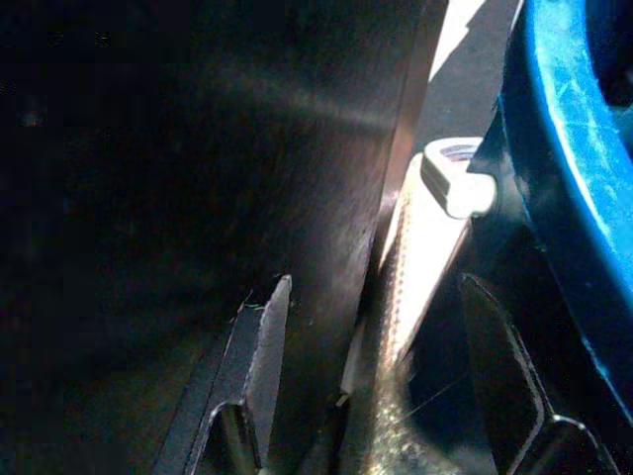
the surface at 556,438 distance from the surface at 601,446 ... 0.3 inches.
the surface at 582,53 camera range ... 3.7 inches.
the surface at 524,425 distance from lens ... 2.8 inches.
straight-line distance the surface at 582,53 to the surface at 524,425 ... 3.4 inches.
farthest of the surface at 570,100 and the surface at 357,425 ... The surface at 357,425.
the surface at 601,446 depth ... 2.6 inches.
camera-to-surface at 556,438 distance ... 2.5 inches.
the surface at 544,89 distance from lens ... 3.5 inches.
